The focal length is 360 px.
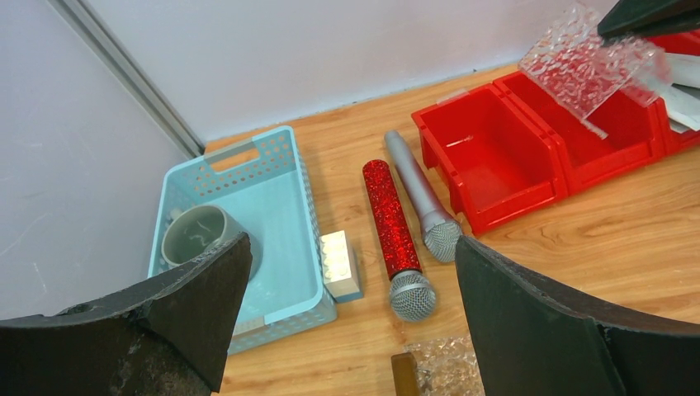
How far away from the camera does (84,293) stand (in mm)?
439

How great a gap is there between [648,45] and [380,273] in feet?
1.167

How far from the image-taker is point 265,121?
698 millimetres

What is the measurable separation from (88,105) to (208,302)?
0.553 meters

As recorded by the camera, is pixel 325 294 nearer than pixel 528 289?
No

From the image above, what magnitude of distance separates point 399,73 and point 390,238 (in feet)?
1.153

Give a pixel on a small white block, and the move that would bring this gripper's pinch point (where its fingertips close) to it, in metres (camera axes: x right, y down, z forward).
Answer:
(340, 264), offset (-0.016, 0.053, 0.251)

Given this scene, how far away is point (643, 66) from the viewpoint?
324 millimetres

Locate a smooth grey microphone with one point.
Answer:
[421,198]

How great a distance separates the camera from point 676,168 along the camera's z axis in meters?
0.428

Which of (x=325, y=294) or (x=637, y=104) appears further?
(x=637, y=104)

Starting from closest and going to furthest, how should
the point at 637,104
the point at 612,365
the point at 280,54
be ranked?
the point at 612,365, the point at 637,104, the point at 280,54

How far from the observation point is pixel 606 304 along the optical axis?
8.2 centimetres

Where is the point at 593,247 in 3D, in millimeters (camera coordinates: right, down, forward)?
(266, 52, 398)

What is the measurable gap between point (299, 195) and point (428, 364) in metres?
0.327

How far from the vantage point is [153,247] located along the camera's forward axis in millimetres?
448

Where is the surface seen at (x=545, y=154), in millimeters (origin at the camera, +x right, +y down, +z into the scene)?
(220, -54, 413)

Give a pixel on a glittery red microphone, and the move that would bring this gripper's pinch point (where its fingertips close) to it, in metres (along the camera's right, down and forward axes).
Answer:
(392, 231), offset (0.045, 0.019, 0.282)

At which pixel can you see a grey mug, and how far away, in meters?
[198, 235], 0.480 meters

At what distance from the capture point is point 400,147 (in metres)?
0.525

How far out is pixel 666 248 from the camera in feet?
1.238

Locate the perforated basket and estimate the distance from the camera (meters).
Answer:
[272, 165], 0.578 meters
